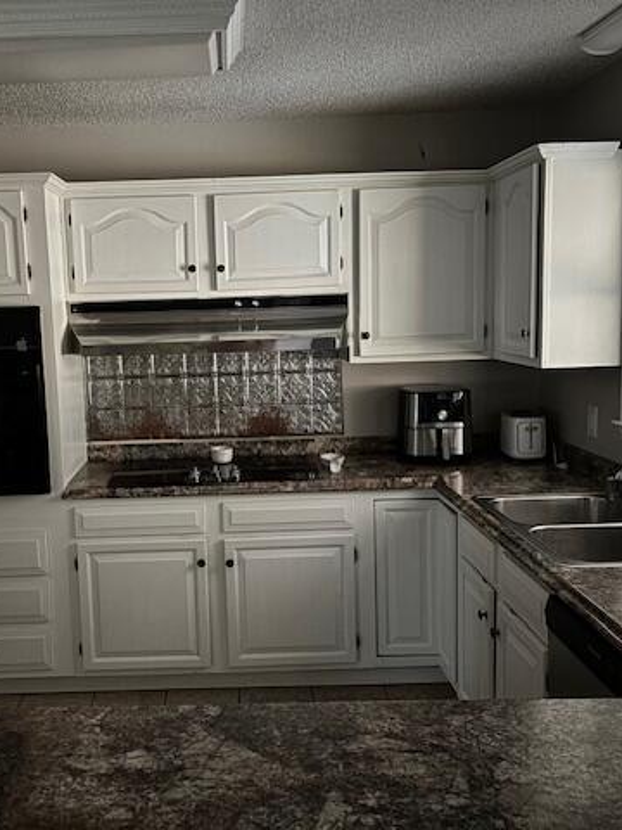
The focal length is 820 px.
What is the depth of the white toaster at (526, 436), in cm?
353.7
